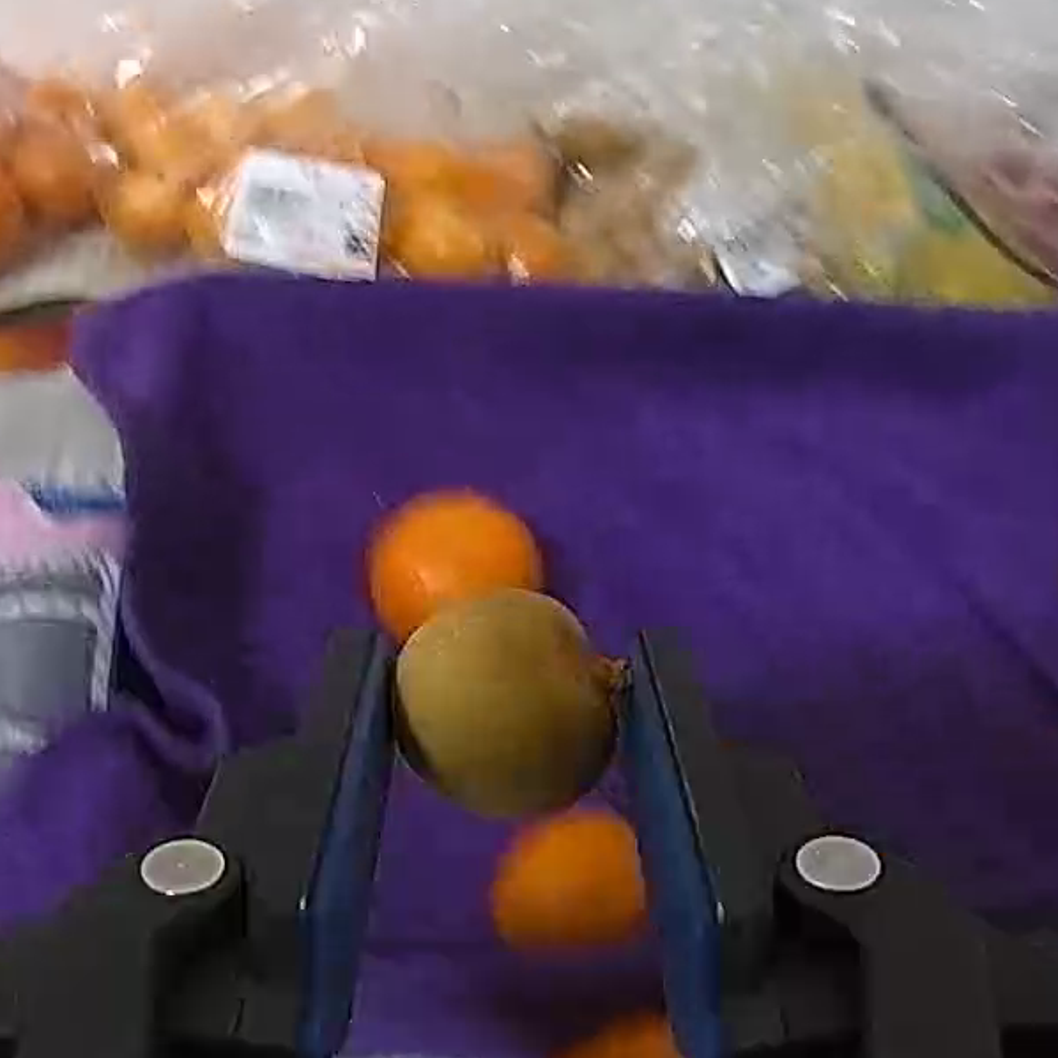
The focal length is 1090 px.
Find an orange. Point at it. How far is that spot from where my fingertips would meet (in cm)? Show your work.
Where the fingertips would meet: at (501, 666), depth ≈ 13.1 cm
Orange: at (448, 547), depth ≈ 25.1 cm
Ahead = object depth - fingertip depth = 25.1 - 13.1 = 12.0 cm
Right of the fingertips ≈ -1.2 cm
Down from the fingertips ≈ 0.3 cm
Straight-line distance = sqrt(ahead^2 + right^2 + down^2) = sqrt(12.0^2 + (-1.2)^2 + 0.3^2) = 12.1 cm
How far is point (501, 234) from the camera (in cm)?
36.6
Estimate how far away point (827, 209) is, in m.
0.379
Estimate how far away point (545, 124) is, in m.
0.388
